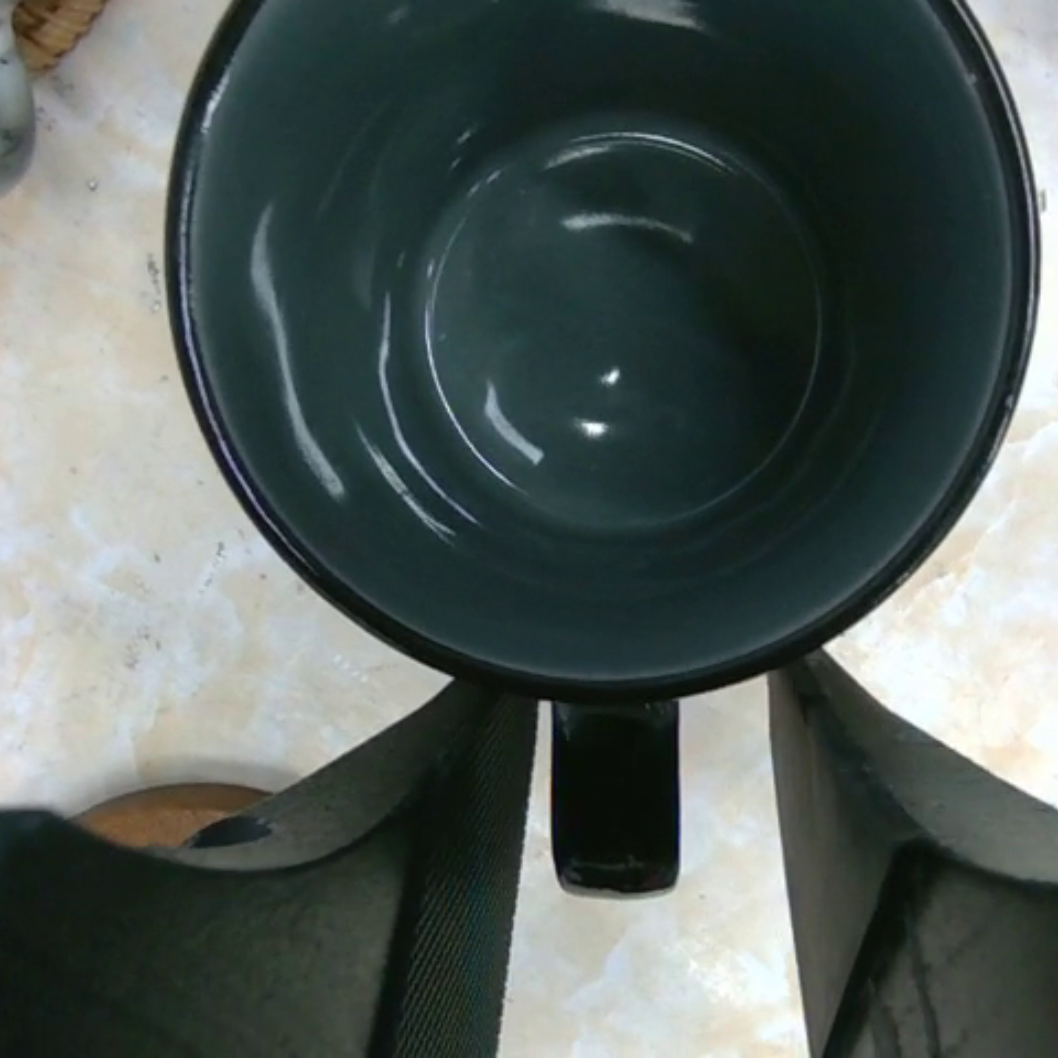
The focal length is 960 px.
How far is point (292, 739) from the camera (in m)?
0.203
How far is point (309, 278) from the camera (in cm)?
10.5
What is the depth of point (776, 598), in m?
0.100
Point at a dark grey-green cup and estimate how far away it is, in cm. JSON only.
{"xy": [607, 243], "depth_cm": 12.5}
